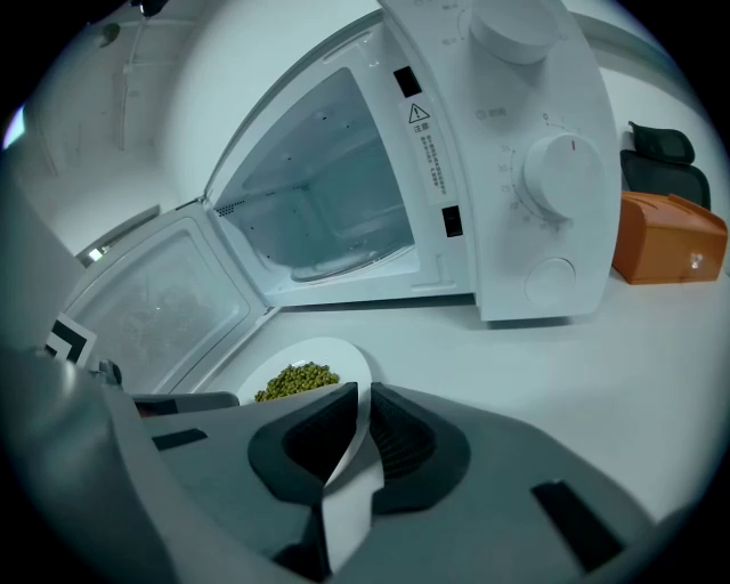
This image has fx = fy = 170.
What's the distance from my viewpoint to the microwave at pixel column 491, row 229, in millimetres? 82 mm.
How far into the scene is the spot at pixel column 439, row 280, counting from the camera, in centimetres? 14.6 cm.
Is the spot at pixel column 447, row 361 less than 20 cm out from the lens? Yes.
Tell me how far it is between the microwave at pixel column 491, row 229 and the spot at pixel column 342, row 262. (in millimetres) 210 mm.
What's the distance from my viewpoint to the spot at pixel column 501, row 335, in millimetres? 115 mm.
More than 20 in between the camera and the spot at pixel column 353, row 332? No.
